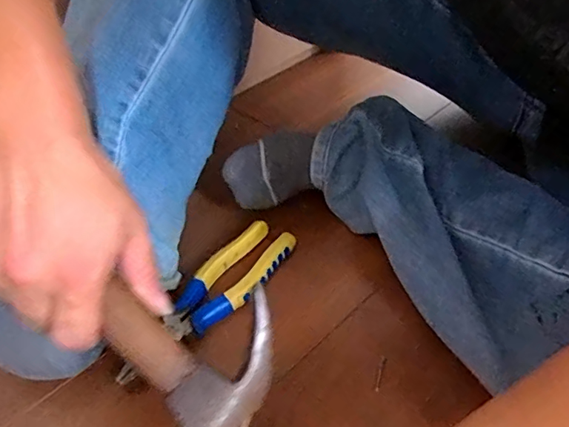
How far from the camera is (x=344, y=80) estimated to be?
73.5cm

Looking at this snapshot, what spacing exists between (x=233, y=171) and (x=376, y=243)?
156 mm

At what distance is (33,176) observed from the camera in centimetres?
26.2

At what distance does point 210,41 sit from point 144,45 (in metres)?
0.058

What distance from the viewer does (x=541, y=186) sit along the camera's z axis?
368 millimetres

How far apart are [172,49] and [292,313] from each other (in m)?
0.245

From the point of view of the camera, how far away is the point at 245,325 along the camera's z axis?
0.419 meters

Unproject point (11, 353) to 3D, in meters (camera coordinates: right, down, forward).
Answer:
(-0.199, 0.103, 0.360)

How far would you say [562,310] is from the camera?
286mm

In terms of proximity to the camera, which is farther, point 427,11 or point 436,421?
point 427,11

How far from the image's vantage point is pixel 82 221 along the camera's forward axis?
265mm

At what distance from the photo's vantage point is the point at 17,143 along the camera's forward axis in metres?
0.260

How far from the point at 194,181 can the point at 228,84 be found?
9.7cm

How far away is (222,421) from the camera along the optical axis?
0.291 m

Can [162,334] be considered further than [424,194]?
No

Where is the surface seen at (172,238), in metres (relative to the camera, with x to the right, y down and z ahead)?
(-0.103, 0.023, 0.450)

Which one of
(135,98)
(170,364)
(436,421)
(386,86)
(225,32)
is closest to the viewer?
(170,364)

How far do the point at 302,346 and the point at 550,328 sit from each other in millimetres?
194

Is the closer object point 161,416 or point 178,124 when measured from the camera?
point 161,416

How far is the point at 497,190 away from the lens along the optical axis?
0.393 m

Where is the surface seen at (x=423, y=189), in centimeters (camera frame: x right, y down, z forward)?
(12.6, -2.2, 43.1)

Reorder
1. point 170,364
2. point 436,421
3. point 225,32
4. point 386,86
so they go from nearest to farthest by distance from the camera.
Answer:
1. point 170,364
2. point 436,421
3. point 225,32
4. point 386,86

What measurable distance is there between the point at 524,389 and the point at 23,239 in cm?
26.2
